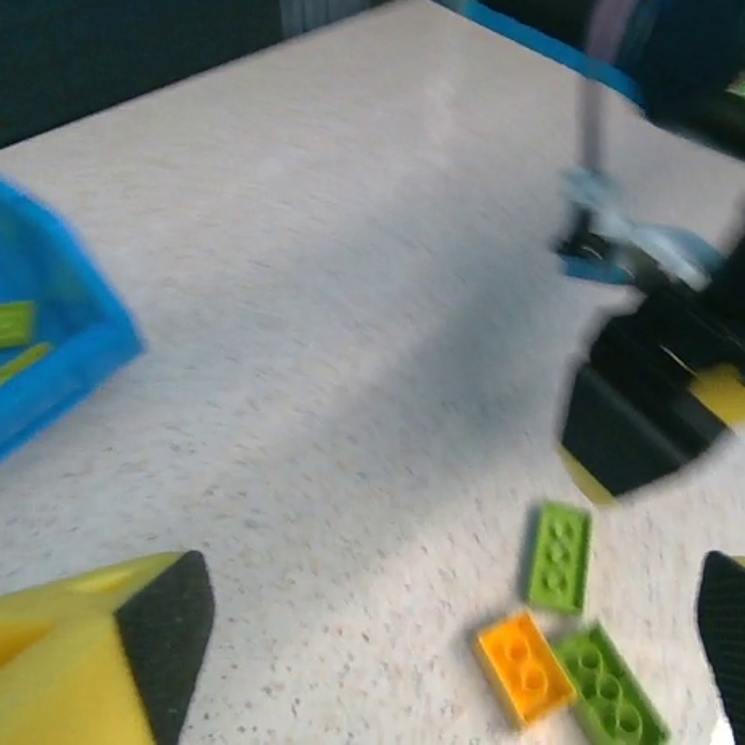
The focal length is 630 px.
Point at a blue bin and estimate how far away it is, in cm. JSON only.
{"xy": [8, 251], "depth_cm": 39.4}
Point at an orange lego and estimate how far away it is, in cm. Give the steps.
Position in the image: (533, 688)
Endpoints: (494, 686), (550, 652)
Apparent size = √((550 - 494)² + (686 - 652)²) = 66 px
True size ≈ 3.4 cm
Depth = focal length · true size / apparent size = 630 · 3.4 / 66 = 32.5 cm
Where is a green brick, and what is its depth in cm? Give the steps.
Position in the image: (615, 713)
Endpoints: (575, 716), (634, 678)
Apparent size = √((634 - 575)² + (716 - 678)²) = 70 px
True size ≈ 3.5 cm
Depth = focal length · true size / apparent size = 630 · 3.5 / 70 = 31.5 cm
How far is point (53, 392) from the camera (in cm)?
35.1
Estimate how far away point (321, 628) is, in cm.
33.3
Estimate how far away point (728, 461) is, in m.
0.43
